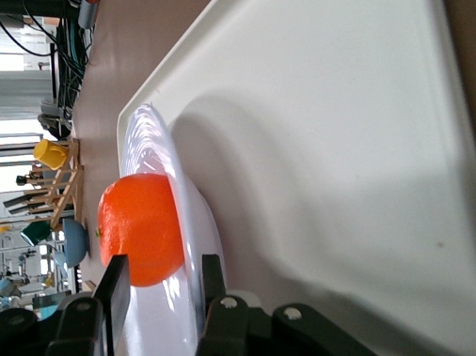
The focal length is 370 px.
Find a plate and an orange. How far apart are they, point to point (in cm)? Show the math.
Plate: at (166, 312), depth: about 26.4 cm
Orange: at (139, 227), depth: about 20.8 cm
Offset in the image plane: about 7.6 cm
Depth offset = 26.4 - 20.8 = 5.6 cm
Distance = sqrt(offset in the image plane^2 + depth offset^2) = sqrt(7.6^2 + 5.6^2) = 9.4 cm
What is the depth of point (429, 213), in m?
0.10
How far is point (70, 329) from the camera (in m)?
0.10
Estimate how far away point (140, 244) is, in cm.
20.6
